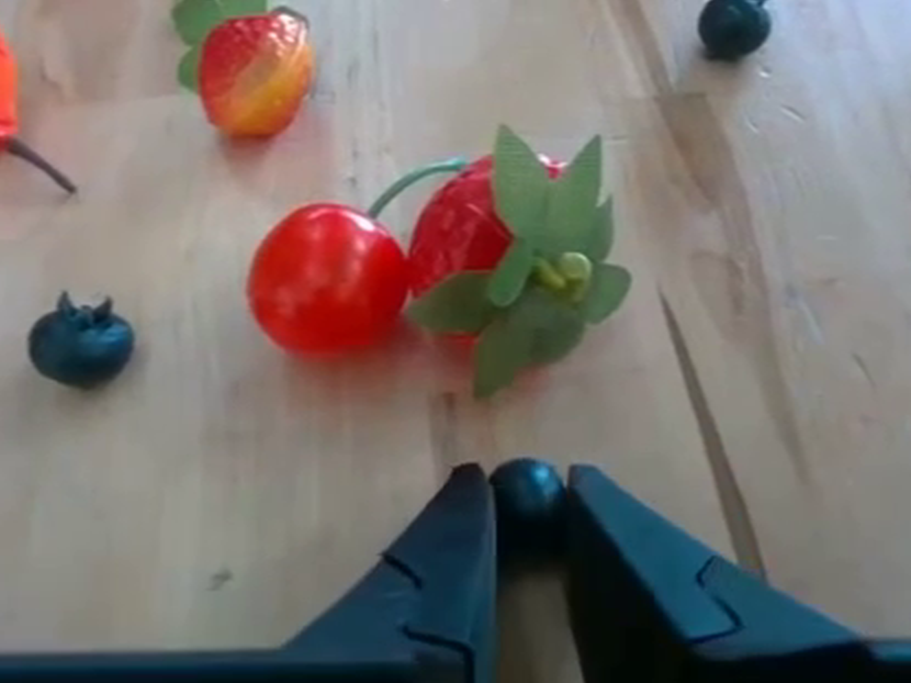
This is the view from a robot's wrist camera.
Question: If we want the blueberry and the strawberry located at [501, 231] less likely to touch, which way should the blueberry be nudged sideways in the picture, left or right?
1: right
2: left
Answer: 2

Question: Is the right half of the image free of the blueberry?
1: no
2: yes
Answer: 2

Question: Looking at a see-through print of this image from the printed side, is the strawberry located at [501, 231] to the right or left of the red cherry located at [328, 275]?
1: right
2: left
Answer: 1

